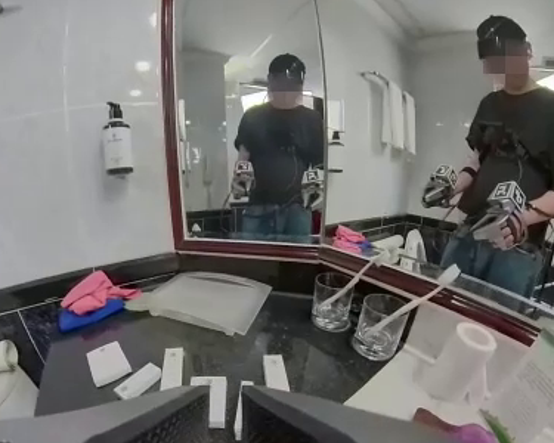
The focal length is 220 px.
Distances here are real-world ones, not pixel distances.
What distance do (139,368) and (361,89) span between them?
1376mm

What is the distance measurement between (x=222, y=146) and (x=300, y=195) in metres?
0.22

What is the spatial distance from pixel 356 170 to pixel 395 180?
1.533 ft

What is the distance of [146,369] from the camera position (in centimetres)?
24.6

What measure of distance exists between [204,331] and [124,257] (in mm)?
313

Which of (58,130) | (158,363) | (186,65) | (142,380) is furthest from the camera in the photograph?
(186,65)

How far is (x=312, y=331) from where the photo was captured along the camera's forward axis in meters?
0.41

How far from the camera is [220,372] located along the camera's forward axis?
0.920 ft

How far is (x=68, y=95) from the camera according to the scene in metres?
0.37

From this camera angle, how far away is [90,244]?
0.43 meters

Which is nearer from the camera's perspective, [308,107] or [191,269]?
[308,107]

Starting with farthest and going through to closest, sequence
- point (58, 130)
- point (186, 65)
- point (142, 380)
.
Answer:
1. point (186, 65)
2. point (58, 130)
3. point (142, 380)

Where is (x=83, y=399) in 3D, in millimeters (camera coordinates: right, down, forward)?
(-267, 244, 173)

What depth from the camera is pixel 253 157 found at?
0.52m

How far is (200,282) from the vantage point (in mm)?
496

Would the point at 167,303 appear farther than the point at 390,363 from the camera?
Yes

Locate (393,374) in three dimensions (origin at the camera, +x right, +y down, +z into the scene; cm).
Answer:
(20.0, 23.0, 29.5)

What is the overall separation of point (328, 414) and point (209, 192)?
0.54 meters

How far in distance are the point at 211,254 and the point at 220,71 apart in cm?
46.1

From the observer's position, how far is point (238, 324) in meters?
0.36

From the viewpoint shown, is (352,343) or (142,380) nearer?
(142,380)

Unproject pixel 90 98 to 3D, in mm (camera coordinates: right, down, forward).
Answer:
(-415, -323, 403)

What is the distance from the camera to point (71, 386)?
18.7 cm
